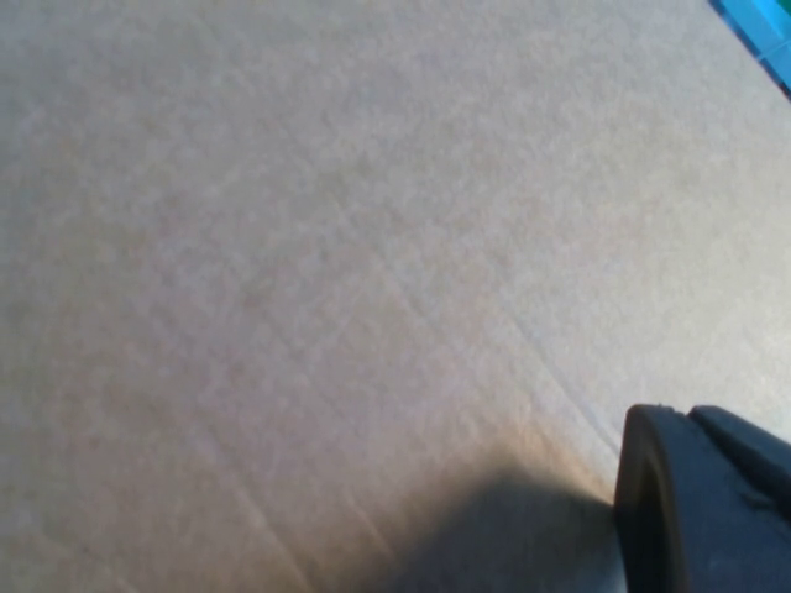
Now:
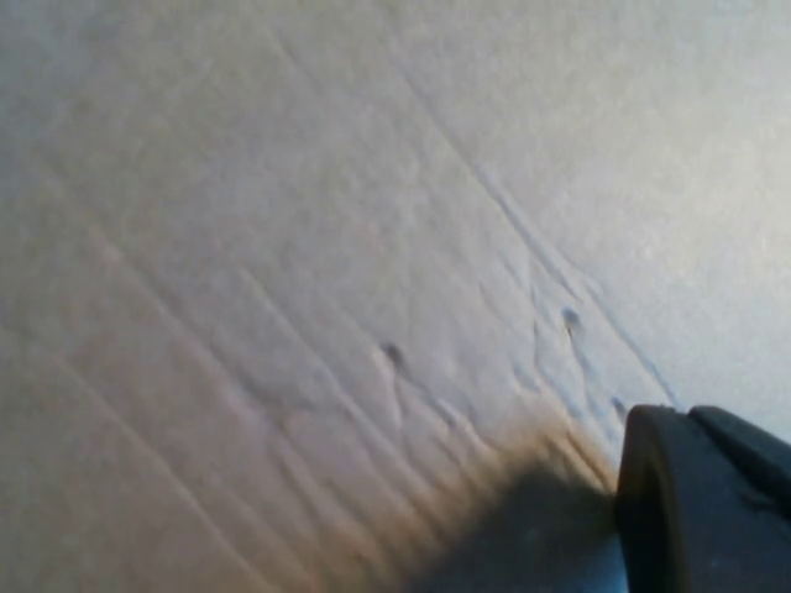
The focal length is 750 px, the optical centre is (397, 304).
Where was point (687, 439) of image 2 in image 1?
on the gripper
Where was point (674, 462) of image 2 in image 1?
on the gripper
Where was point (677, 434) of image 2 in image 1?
on the gripper
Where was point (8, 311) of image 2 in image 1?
out of view
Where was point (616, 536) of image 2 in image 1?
on the gripper
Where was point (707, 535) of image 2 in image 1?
on the gripper
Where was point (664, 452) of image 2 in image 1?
on the gripper
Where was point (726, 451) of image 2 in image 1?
on the gripper
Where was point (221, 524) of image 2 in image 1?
out of view
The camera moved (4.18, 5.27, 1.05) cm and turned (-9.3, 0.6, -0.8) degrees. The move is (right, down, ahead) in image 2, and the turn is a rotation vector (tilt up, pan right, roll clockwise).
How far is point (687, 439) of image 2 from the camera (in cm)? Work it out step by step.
Same point in image 1: it moves with the camera, so can't triangulate
Estimated depth ≈ 10.4 cm
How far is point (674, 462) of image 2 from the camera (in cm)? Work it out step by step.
Same point in image 1: it moves with the camera, so can't triangulate
Estimated depth ≈ 9.7 cm
